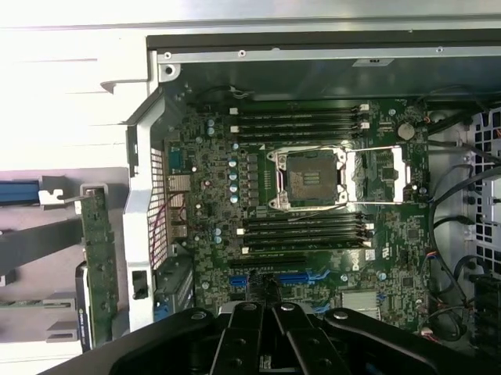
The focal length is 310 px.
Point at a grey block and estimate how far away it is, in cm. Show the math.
Position in the image: (61, 331)
Endpoints: (61, 321), (61, 341)
Apparent size = 341 − 321 = 20 px
True size ≈ 2.3 cm
Distance = focal length × true size / apparent size = 310 × 2.3 / 20 = 35.6 cm
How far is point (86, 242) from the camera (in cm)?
28.8
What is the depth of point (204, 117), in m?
0.353
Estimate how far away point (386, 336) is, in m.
0.089
